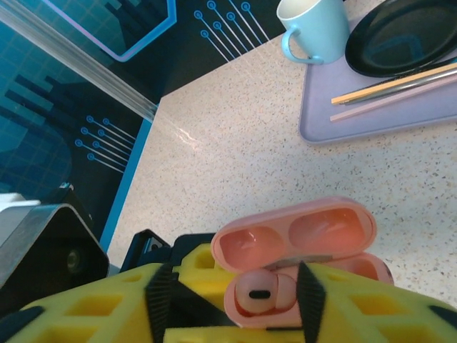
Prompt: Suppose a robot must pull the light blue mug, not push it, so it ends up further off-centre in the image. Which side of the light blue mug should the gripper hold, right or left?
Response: Right.

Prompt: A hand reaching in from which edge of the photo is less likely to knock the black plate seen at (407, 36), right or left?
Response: Left.

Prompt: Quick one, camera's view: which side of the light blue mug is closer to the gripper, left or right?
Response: Left.

